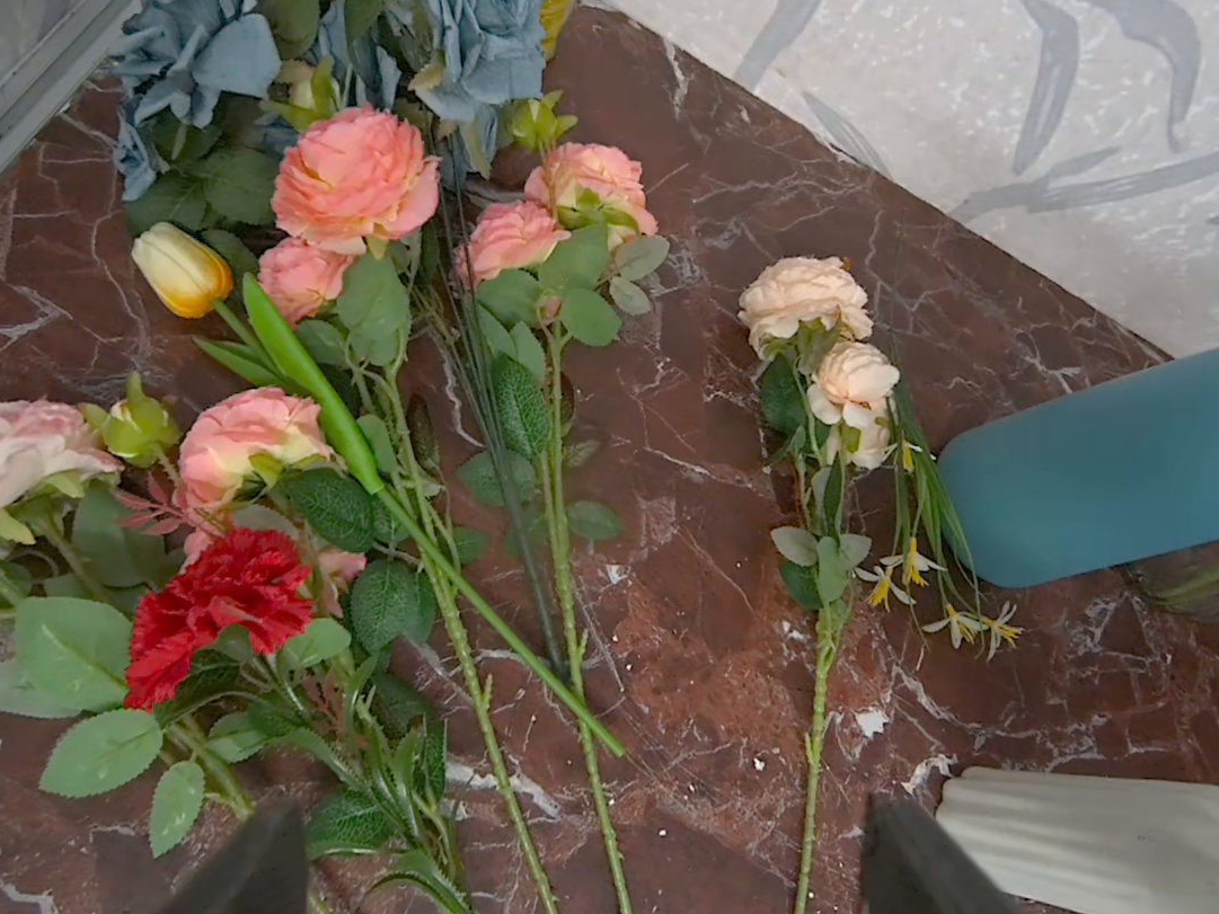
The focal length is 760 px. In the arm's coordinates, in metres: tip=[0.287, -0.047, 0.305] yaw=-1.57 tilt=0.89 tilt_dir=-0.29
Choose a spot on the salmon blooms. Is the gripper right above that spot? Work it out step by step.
Salmon blooms: at (350, 175)
Going straight down, the gripper lands at: (383, 763)
Gap right in the picture: about -0.040 m
Gap up in the picture: about 0.216 m
Picture right, in the arm's axes = (cos(yaw), sin(yaw)) = (cos(-1.57), sin(-1.57)) = (0.001, -1.000)
Picture up, in the arm's axes = (-sin(yaw), cos(yaw)) = (1.000, 0.001)
Move = gap right * picture right + gap up * picture up = -0.040 * (0.001, -1.000) + 0.216 * (1.000, 0.001) = (0.216, 0.040) m
Target = tip + move = (0.287, -0.047) + (0.216, 0.040) = (0.503, -0.007) m
Length of the move = sqrt(0.216^2 + 0.040^2) = 0.220 m
Lined up (within 0.02 m)? 0.220 >= 0.02, so no
